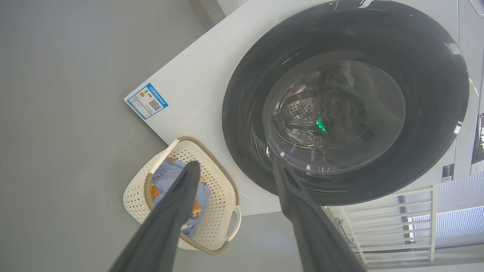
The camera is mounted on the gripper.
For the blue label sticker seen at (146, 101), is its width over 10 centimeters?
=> no
